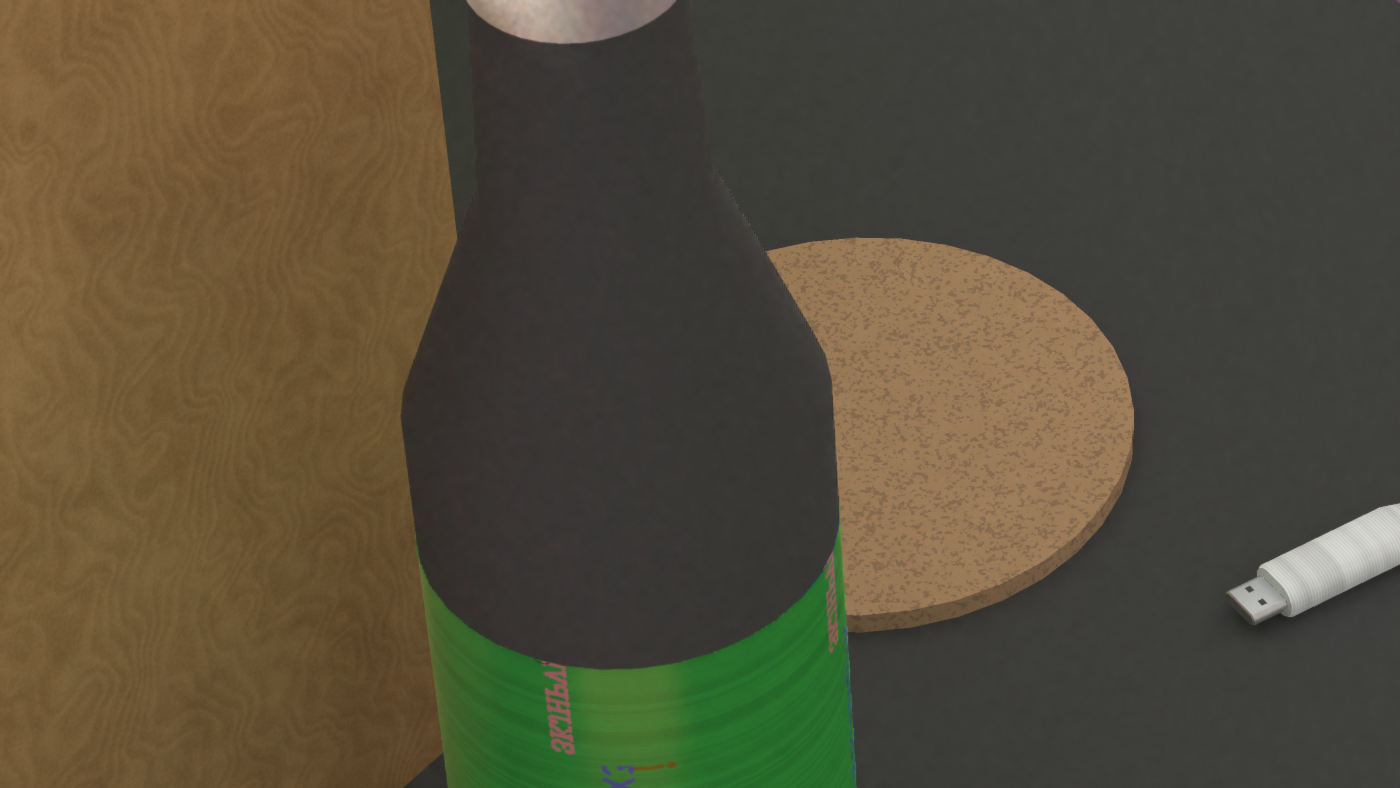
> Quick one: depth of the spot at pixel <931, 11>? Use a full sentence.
Looking through the camera, the spot at pixel <931, 11> is about 107.0 centimetres away.
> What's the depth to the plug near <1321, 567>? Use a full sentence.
The photo places the plug near <1321, 567> at a depth of 94.7 centimetres.
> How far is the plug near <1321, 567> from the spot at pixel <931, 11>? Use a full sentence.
Taking depth into account, the plug near <1321, 567> and the spot at pixel <931, 11> are 17.0 centimetres apart.
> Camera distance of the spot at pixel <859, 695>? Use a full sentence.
The distance between the camera and the spot at pixel <859, 695> comes out to 94.1 centimetres.
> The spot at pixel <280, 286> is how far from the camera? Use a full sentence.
Looking through the camera, the spot at pixel <280, 286> is about 84.7 centimetres away.
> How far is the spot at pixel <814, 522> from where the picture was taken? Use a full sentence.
The spot at pixel <814, 522> appears at a camera distance of 79.1 centimetres.
